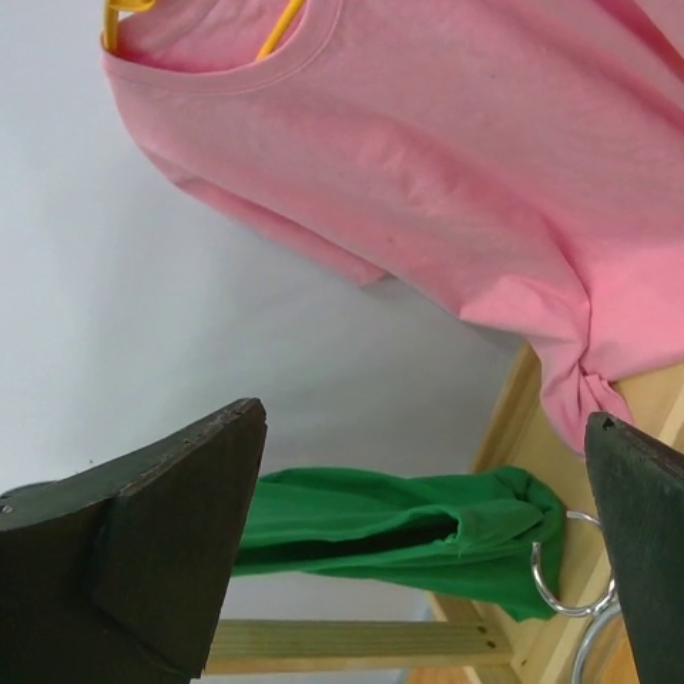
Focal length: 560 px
Along where the gripper points, the separation between its tips and the pink shirt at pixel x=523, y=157 is 30.2 centimeters.
I need to move sideways to line up with the pink shirt, and the move is 7.0 centimeters right.
